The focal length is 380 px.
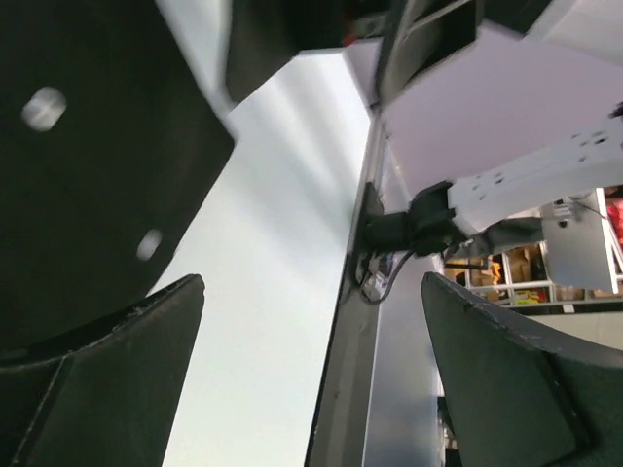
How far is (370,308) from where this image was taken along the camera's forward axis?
568mm

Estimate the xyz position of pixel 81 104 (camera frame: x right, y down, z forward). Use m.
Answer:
(-0.123, -0.066, 0.201)

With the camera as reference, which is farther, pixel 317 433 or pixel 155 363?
pixel 317 433

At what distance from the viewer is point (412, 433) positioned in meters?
0.656

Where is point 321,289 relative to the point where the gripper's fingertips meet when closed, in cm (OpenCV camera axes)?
(1.0, 5.1, 30.3)

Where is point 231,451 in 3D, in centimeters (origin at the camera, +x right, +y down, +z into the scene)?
(-6.1, 16.3, 27.8)

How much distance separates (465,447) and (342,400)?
1.201ft

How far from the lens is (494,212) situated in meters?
0.473

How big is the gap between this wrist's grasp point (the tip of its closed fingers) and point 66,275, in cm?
12.1

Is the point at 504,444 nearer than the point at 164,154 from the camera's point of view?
Yes

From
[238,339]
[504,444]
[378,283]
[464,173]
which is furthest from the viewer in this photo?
[464,173]

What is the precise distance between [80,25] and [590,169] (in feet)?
1.490

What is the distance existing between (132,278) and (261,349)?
149 millimetres

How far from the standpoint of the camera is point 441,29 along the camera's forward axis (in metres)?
0.175

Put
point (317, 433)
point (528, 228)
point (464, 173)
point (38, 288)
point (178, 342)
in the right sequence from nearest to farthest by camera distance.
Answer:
point (178, 342)
point (38, 288)
point (317, 433)
point (464, 173)
point (528, 228)

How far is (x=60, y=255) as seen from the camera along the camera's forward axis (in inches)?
7.13

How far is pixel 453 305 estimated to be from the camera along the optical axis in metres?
0.116

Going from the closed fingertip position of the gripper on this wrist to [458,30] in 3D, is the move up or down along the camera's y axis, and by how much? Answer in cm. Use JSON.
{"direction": "up", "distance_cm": 11.2}

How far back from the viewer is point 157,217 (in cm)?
23.9

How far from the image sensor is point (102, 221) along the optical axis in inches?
7.99

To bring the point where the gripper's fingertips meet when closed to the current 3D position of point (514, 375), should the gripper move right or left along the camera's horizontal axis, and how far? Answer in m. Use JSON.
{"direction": "right", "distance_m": 0.044}

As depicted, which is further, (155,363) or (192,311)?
(192,311)

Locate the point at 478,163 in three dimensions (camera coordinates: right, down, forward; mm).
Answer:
(356, -145, 834)

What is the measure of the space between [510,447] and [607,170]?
0.410m

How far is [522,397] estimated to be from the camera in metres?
0.078

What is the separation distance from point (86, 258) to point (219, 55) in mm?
233

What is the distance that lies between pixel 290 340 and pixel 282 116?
24.4 cm
